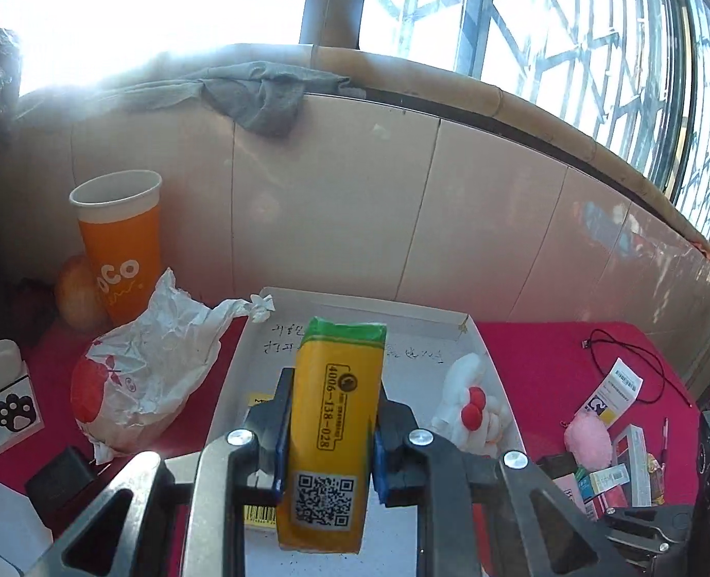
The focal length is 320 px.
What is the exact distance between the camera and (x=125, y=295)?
0.23 meters

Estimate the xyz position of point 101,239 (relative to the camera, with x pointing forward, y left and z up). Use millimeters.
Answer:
(193, 202, 41)

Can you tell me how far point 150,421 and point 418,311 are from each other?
0.30m

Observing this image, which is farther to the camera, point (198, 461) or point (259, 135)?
point (259, 135)

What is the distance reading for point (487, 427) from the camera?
0.711 ft

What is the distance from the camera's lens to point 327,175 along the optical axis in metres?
0.30

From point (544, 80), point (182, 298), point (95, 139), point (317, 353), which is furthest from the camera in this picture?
point (544, 80)

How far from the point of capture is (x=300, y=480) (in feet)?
0.25

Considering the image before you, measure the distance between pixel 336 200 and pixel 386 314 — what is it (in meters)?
0.14

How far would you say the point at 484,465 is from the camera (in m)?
0.07

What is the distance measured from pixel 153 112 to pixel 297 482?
0.32 metres

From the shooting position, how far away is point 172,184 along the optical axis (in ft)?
0.88

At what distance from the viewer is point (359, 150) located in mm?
287

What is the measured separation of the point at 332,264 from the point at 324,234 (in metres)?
0.04

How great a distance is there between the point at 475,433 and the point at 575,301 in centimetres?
40.9

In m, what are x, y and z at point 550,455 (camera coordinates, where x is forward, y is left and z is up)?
(0.238, -0.198, -0.162)

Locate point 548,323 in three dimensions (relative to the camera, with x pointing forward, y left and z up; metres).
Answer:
(0.468, -0.332, -0.057)

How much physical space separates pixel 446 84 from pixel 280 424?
35.4 centimetres

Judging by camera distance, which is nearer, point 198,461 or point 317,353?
point 198,461

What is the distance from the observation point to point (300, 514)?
72mm

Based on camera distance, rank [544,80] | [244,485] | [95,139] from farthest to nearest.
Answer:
[544,80]
[95,139]
[244,485]

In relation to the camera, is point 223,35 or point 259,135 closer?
point 259,135

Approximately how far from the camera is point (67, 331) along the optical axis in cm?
25.0
